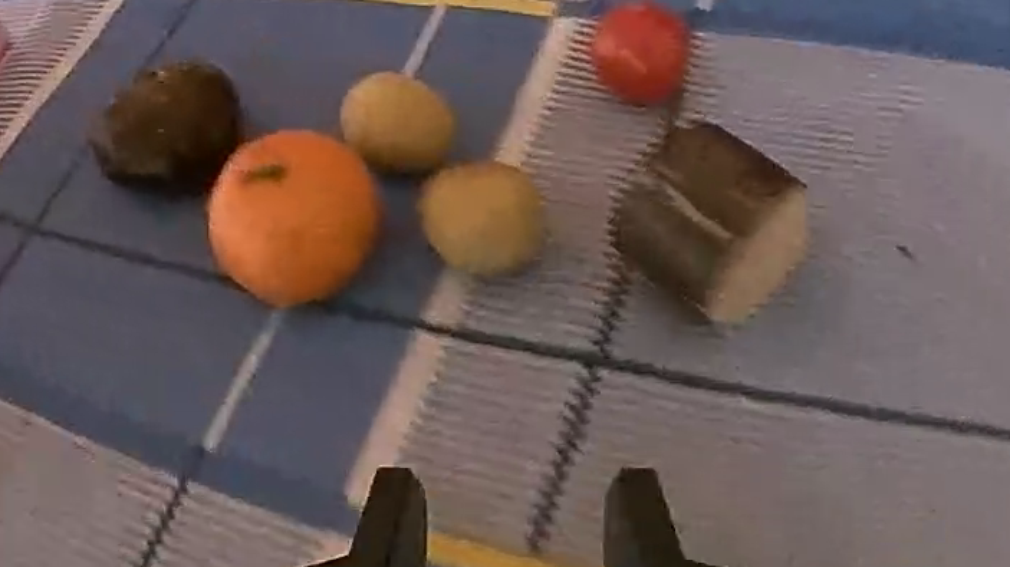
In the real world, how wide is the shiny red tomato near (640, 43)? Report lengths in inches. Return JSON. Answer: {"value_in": 0.9}
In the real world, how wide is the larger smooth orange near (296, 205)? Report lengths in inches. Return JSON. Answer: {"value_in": 1.5}
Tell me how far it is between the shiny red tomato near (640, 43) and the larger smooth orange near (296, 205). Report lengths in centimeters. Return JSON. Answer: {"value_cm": 9.0}
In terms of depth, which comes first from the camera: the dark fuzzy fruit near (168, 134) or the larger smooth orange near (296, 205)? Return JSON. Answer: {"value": "larger smooth orange"}
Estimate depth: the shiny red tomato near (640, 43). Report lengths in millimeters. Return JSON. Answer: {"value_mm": 206}
